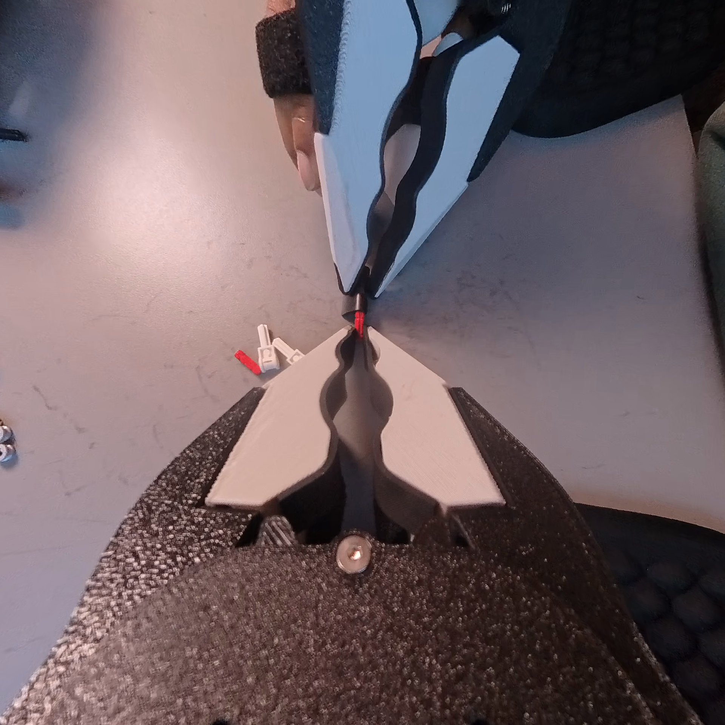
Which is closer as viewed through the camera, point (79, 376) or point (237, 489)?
point (237, 489)

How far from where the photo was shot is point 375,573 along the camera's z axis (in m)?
0.05

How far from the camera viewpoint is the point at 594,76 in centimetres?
17.3

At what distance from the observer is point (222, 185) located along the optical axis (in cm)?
16.8

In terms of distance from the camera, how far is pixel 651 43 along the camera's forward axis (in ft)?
0.59

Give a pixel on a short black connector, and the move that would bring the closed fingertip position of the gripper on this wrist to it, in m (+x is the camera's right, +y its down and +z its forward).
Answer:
(353,308), offset (-0.005, -0.013, 0.001)

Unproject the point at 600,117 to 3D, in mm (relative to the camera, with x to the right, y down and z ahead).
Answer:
(144, -148, 184)

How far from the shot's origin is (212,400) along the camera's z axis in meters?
0.14

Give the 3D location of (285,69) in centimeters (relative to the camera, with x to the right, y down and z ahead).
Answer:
(-2.7, -10.4, 10.8)

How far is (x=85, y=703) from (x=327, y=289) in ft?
0.48

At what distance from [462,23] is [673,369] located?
0.19 m

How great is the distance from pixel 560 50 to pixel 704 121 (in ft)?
0.37

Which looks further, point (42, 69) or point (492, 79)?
point (42, 69)

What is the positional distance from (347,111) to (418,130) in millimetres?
54

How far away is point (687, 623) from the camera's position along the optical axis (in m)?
0.12

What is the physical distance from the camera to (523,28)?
103mm

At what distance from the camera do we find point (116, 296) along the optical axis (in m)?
0.15

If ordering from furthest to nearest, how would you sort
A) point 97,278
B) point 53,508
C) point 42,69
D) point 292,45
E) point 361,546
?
point 42,69, point 97,278, point 53,508, point 292,45, point 361,546
